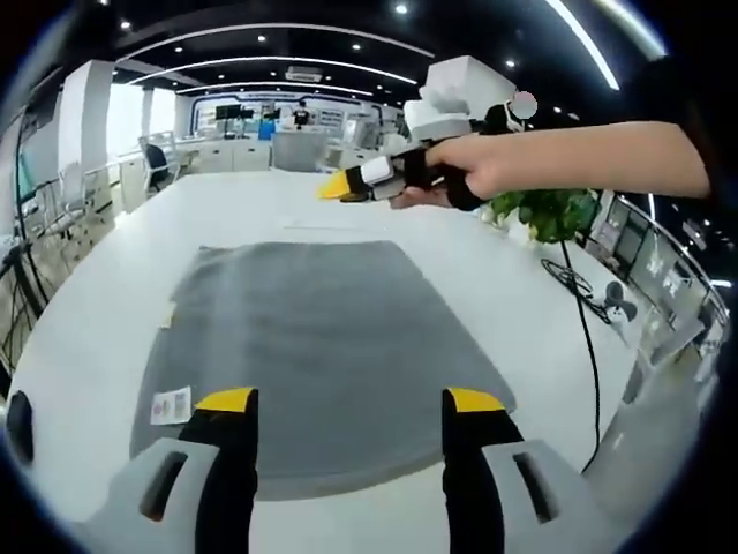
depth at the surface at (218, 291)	27.4 cm
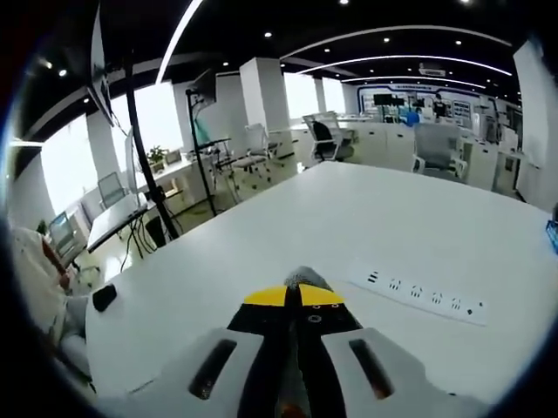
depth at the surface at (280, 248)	39.2 cm
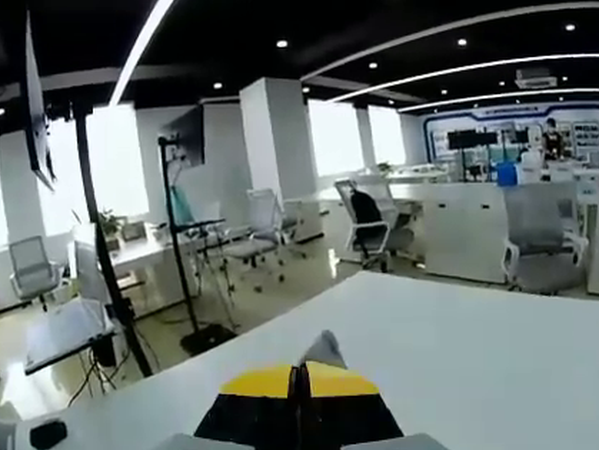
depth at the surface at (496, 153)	458.6 cm
